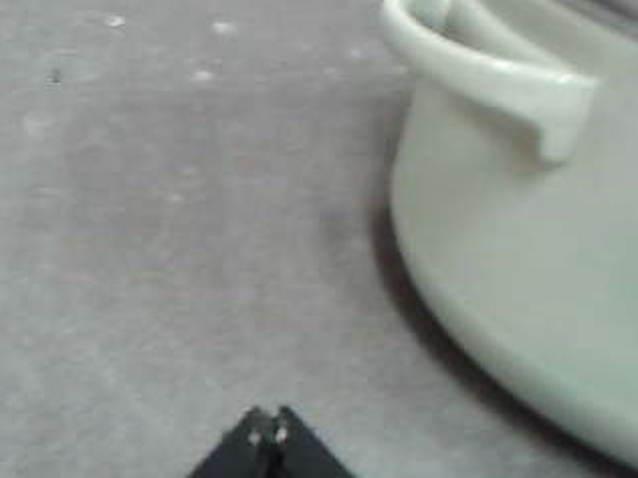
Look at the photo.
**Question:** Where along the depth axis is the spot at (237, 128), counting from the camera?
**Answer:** About 45.2 cm

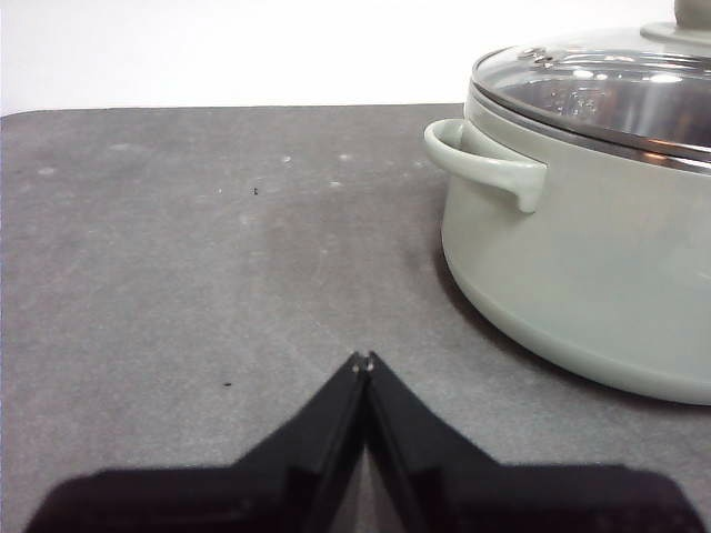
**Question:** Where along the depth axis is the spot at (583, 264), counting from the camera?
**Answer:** About 23.1 cm

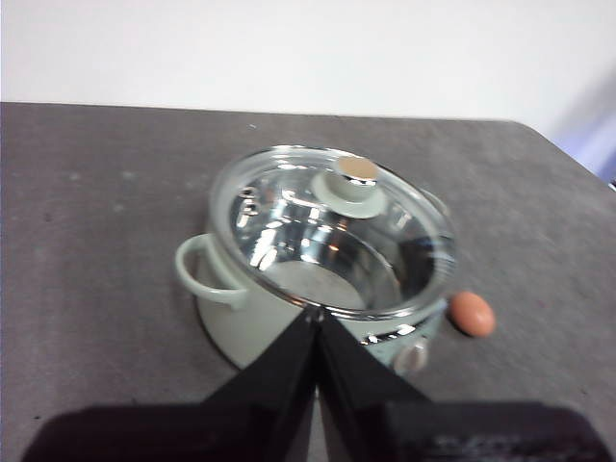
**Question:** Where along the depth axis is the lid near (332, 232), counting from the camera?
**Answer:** About 52.4 cm

